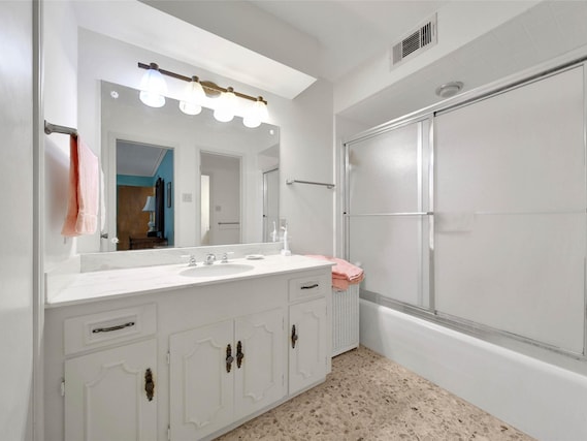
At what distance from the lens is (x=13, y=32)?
0.65m

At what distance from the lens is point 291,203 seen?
2097 millimetres

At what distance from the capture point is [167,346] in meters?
1.10

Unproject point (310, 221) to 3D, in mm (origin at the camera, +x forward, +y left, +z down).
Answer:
(2211, -158, 9)

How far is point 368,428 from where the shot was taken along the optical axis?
1.29 meters

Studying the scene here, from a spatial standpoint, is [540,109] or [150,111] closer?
[540,109]

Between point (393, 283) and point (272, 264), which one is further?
point (393, 283)

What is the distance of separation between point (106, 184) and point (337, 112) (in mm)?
1858

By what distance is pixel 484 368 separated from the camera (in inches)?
53.5

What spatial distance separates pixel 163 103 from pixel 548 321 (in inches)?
96.2

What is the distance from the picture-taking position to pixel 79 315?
95cm

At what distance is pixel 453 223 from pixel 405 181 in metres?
0.48

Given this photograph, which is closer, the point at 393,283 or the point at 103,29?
the point at 103,29

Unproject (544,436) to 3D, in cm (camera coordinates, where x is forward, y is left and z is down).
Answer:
(114, -122, 104)

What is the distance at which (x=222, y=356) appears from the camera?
4.01 feet

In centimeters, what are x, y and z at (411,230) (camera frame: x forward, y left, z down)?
(185, -90, 8)

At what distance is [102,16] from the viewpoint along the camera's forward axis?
1343mm

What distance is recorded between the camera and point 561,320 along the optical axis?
114 centimetres

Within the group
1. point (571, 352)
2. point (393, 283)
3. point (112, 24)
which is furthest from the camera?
point (393, 283)

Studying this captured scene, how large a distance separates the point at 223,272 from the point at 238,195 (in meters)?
0.59

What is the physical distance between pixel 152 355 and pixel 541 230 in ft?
6.29

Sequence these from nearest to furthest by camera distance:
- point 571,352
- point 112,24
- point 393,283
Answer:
point 571,352 → point 112,24 → point 393,283

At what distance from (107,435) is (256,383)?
1.99 ft
